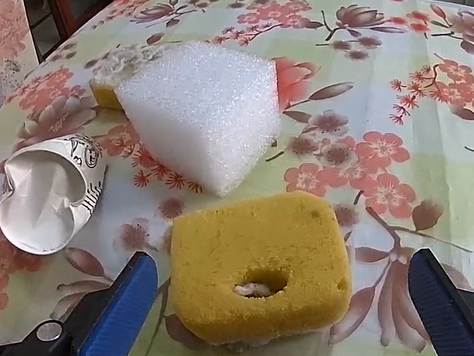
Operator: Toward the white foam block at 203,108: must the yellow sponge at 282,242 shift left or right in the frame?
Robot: left
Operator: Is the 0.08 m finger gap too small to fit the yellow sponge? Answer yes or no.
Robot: no
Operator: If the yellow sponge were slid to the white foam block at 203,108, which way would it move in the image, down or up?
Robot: up
